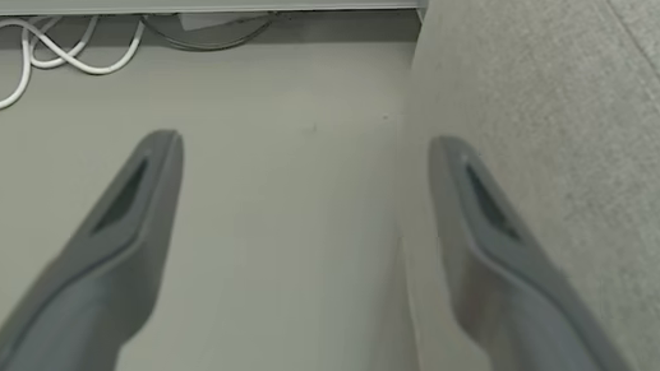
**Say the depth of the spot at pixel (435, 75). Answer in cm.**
32 centimeters

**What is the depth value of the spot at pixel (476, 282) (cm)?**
8 centimeters

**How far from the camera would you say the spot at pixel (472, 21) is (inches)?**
11 inches

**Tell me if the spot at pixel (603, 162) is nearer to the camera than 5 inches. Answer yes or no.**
no

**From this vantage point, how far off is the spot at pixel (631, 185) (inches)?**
7 inches

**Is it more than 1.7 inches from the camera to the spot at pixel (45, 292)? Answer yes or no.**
yes

